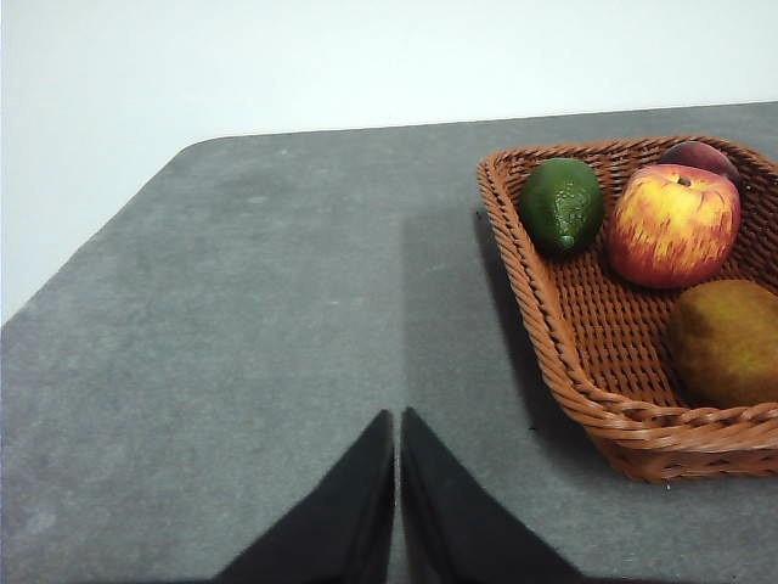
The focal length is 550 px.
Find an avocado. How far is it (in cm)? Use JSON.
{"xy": [562, 205], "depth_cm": 35.5}
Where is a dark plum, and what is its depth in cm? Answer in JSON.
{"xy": [699, 157], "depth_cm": 36.1}
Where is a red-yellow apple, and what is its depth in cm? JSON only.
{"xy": [671, 224], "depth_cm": 30.4}
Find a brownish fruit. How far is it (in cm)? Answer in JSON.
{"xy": [728, 342], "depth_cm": 23.9}
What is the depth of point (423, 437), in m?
0.106
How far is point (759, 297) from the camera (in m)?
0.254
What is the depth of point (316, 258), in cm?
42.7
